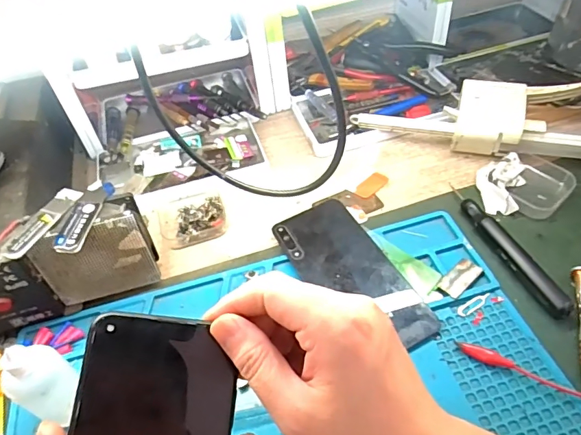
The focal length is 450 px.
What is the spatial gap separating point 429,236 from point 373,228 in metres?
0.050

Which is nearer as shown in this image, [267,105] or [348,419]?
[348,419]

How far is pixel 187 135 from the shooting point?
1.682 feet

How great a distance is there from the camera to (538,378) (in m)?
0.307

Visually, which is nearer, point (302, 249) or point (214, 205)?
point (302, 249)

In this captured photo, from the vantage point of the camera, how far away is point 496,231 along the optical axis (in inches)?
15.10

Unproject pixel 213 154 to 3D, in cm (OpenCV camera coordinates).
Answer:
(-8.5, -7.0, 49.6)

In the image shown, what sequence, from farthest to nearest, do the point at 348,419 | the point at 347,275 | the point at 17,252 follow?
the point at 347,275
the point at 17,252
the point at 348,419

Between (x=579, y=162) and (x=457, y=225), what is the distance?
0.506 ft

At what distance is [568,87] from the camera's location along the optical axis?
435mm

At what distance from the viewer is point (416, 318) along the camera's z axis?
339 millimetres

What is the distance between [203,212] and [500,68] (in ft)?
1.311

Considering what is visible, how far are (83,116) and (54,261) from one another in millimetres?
203

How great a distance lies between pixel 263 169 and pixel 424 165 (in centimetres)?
16.9

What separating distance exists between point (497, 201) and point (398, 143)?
0.125 m

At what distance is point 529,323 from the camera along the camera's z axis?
1.112 ft

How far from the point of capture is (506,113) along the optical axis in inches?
16.90

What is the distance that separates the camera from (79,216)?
1.056 feet

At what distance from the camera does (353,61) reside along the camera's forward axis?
21.10 inches

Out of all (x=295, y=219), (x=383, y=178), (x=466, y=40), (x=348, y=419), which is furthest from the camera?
(x=466, y=40)

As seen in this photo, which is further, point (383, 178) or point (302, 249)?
point (383, 178)

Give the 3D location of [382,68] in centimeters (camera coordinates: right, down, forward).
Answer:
(10.9, -17.6, 53.0)

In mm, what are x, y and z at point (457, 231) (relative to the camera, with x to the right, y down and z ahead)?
(148, 13, 397)
